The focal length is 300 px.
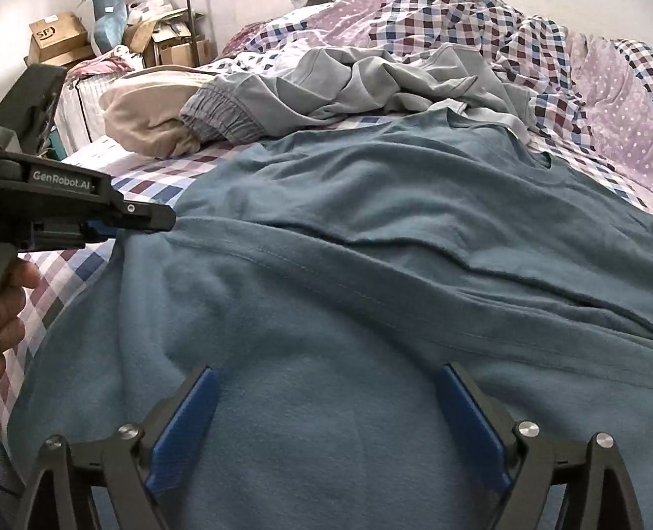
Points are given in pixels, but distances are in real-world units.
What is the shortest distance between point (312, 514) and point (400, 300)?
8.9cm

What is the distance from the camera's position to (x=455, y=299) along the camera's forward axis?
120mm

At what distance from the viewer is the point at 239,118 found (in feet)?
1.13

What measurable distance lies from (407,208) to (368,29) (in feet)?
2.41

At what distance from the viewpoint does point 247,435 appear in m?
0.09

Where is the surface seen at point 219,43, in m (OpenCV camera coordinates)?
(-0.560, -1.182, 1.215)

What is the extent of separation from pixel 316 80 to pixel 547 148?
1.267 ft

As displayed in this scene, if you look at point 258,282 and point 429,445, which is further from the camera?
point 258,282

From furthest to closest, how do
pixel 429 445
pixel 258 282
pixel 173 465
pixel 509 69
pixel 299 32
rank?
pixel 299 32 → pixel 509 69 → pixel 258 282 → pixel 429 445 → pixel 173 465

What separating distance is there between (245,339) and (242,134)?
0.32 metres

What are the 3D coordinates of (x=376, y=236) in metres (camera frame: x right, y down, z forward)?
(0.025, -0.015, 0.151)

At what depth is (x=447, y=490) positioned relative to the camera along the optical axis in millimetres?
73

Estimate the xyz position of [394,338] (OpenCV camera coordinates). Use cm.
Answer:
(2.7, 2.9, 11.6)

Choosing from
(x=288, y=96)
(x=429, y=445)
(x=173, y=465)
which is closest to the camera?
(x=173, y=465)

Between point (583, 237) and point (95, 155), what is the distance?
77.9 centimetres

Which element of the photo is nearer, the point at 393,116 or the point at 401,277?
the point at 401,277

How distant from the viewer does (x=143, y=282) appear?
0.14m

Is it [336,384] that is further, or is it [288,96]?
[288,96]

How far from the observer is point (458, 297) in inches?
4.73

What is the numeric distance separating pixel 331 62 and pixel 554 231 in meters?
0.41

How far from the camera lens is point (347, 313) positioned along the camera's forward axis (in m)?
0.12

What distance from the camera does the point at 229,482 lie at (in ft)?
0.25

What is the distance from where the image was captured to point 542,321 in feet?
0.36
